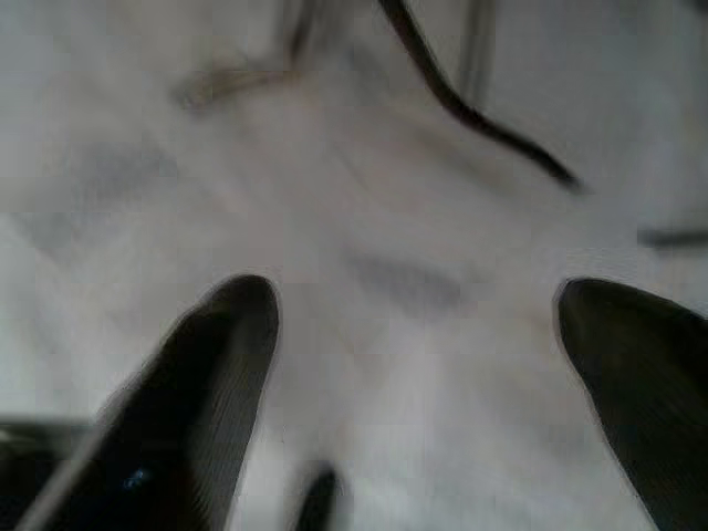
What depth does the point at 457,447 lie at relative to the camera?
62.8cm

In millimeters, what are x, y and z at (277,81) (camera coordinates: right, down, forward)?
(-138, -321, 792)

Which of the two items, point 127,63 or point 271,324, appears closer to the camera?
point 271,324

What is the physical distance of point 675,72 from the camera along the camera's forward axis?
2.525 feet

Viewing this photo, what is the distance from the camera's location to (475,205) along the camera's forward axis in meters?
0.736

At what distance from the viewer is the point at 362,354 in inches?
25.78

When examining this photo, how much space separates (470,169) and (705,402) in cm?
72.6

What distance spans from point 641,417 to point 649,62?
3.024ft

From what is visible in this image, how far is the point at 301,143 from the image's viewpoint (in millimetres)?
771

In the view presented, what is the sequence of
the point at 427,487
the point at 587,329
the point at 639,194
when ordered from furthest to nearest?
1. the point at 639,194
2. the point at 427,487
3. the point at 587,329

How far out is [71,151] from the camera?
0.787 meters

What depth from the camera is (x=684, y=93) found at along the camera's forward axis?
0.766 m

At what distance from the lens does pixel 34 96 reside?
80.9 centimetres

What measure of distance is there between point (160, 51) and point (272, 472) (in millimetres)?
746

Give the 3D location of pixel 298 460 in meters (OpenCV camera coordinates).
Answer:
(-0.080, 0.282, 0.627)

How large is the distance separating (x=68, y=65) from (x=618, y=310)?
1002mm

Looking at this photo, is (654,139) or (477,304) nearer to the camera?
(477,304)

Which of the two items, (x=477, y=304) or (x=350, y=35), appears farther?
(x=350, y=35)

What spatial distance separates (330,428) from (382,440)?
0.076 m

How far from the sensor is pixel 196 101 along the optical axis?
2.596 ft

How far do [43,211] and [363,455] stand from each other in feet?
2.207

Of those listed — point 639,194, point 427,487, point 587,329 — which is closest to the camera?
point 587,329

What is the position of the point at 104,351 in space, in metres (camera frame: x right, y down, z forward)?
(-0.379, 0.137, 0.671)
